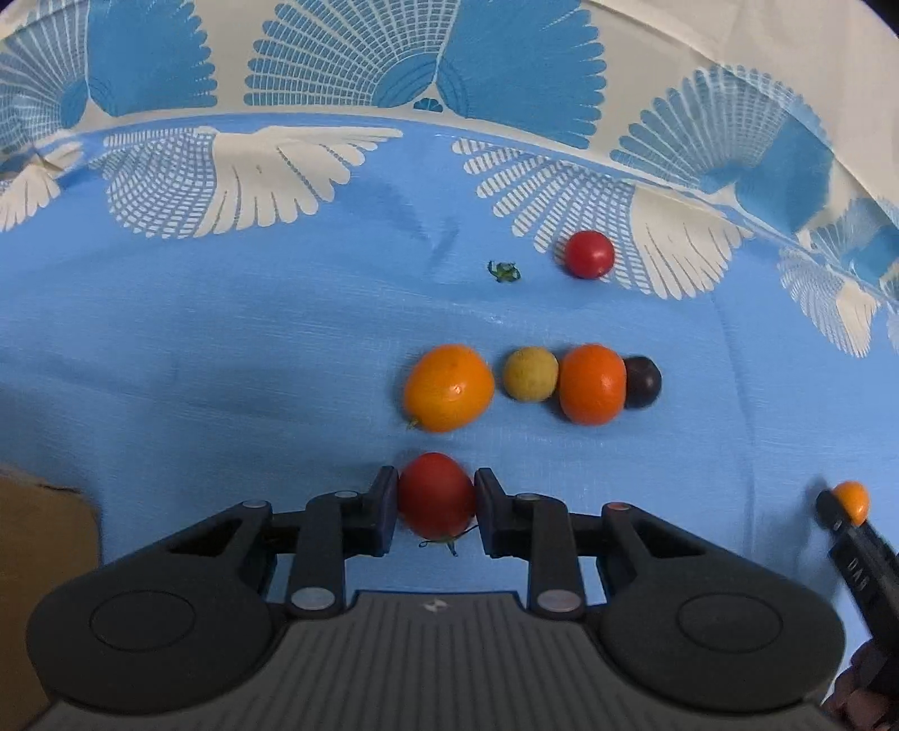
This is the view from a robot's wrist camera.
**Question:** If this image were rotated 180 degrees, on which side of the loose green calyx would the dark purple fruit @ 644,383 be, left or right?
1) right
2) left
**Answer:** 2

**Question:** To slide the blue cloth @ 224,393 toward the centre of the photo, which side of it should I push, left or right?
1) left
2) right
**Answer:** 1

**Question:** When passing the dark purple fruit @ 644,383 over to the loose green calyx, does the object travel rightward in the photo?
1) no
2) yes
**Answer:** 1

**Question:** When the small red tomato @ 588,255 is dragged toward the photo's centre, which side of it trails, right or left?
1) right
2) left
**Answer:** 1

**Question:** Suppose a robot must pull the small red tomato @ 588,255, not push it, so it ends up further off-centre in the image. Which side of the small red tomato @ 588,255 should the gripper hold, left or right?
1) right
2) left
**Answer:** 1

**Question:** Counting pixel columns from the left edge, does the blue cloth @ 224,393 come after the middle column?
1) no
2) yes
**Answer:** 1

